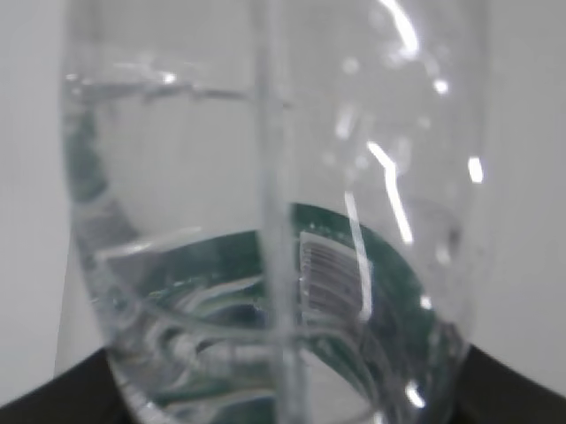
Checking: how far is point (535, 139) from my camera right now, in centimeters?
Depth: 34.6 cm.

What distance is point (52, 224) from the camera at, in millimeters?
Approximately 437 mm.

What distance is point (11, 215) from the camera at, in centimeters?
Maybe 37.4 cm.

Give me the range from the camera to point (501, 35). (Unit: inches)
The camera is 14.2 in from point (501, 35).

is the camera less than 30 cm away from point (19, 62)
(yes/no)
No

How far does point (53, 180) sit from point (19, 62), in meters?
~0.116 m

